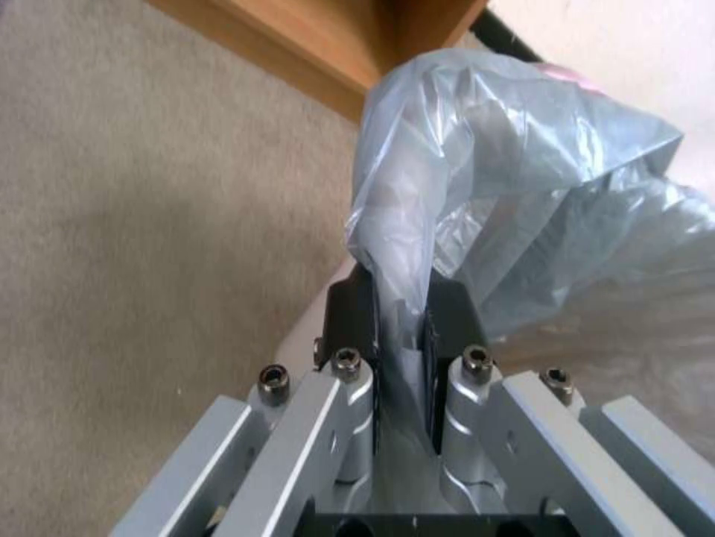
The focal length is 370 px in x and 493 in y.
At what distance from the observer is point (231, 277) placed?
0.38 metres

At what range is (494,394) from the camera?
82 mm

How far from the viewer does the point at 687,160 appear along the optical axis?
108.1cm

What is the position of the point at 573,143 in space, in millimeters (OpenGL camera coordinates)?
(82, 35, -137)

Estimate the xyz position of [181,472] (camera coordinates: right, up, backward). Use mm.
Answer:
(-34, -30, -71)

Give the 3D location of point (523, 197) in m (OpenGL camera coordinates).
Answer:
(0.067, 0.021, -0.146)

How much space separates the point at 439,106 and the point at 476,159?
25mm

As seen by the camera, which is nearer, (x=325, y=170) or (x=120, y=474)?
(x=120, y=474)

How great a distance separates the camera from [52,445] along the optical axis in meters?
0.27

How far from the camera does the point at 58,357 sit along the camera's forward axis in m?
0.29

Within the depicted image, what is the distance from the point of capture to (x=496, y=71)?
124mm

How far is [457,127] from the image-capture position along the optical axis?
119 millimetres

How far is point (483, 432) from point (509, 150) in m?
0.08

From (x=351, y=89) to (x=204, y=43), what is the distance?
188 millimetres

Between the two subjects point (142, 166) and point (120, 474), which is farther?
point (142, 166)

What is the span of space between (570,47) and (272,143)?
75.7 centimetres

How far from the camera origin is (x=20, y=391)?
269 mm

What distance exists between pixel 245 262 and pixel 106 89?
0.631 ft

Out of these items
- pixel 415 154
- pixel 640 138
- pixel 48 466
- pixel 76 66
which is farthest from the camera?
pixel 76 66

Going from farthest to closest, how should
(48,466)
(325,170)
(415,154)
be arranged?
1. (325,170)
2. (48,466)
3. (415,154)

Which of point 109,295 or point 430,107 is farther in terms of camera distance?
point 109,295

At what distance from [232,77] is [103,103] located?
0.478 feet

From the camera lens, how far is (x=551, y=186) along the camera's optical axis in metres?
0.14
